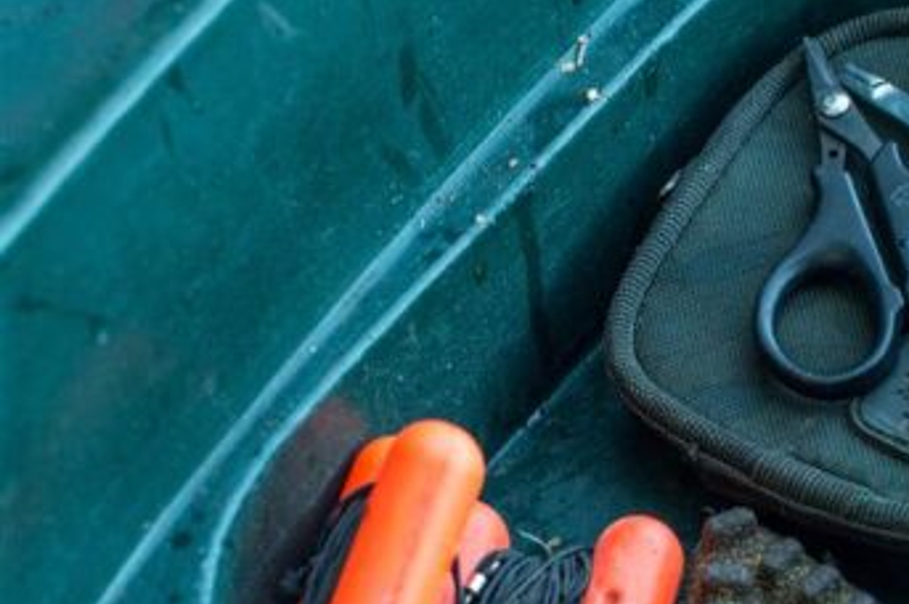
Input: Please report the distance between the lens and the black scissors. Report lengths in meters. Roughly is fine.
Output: around 1.00 meters
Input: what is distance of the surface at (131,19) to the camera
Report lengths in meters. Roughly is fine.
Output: around 0.91 meters
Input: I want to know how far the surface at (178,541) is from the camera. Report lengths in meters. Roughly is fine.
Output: around 0.93 meters
